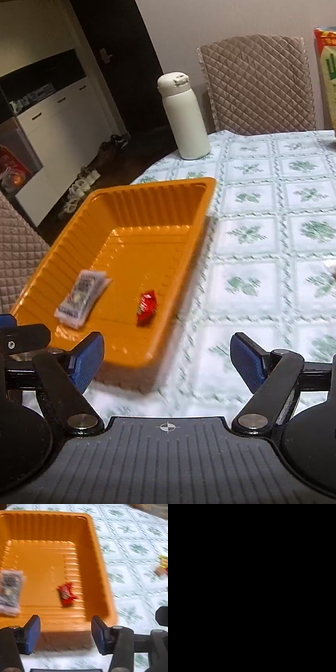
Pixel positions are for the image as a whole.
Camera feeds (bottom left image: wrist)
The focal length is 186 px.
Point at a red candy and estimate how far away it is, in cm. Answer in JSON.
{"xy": [67, 594], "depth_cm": 30.7}
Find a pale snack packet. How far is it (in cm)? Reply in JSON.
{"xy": [8, 592], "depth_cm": 29.4}
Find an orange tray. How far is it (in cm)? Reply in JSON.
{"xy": [31, 536], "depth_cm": 40.9}
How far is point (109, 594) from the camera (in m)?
0.26
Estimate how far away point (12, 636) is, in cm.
9.0
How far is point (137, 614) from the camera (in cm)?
31.5
